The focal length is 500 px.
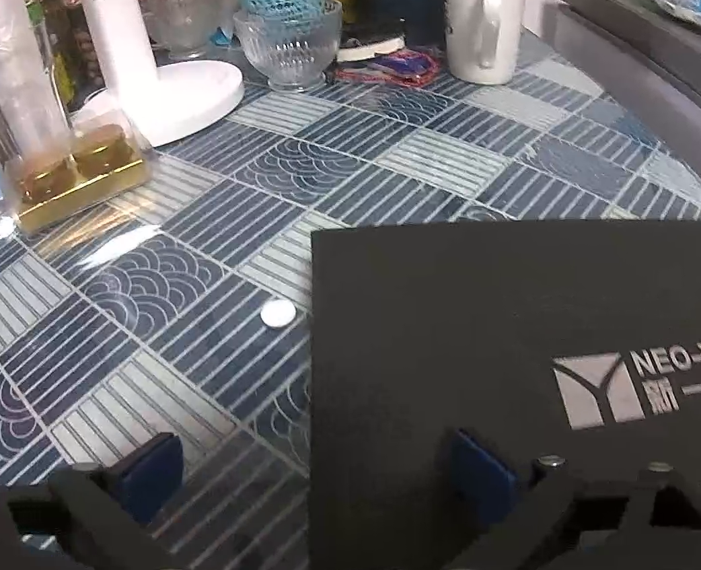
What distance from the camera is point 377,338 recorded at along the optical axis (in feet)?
0.63

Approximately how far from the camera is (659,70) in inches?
18.67

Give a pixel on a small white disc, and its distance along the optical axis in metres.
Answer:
[278,313], 0.252 metres

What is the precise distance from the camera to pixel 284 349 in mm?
238

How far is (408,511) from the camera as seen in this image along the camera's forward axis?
14.4 centimetres

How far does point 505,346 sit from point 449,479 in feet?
0.20

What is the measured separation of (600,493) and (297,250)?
225 millimetres

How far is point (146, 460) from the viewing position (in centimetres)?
11.1

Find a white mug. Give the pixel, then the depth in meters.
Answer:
(486, 17), 0.369 meters

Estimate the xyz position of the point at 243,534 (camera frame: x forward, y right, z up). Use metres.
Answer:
(0.175, -0.041, -0.097)

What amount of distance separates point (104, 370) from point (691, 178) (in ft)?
1.45

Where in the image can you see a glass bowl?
[290,40]

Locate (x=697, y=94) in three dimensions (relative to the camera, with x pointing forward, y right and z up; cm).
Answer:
(42.2, 38.3, 21.3)

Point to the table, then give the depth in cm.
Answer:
[179, 222], 31.2 cm

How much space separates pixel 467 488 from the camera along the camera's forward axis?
0.431ft

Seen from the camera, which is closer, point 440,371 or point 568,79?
point 440,371

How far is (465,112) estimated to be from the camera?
1.309ft

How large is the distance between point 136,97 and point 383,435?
40.9cm

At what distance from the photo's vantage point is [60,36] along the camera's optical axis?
0.43m

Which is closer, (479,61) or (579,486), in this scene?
(579,486)

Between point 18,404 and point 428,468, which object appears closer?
point 428,468
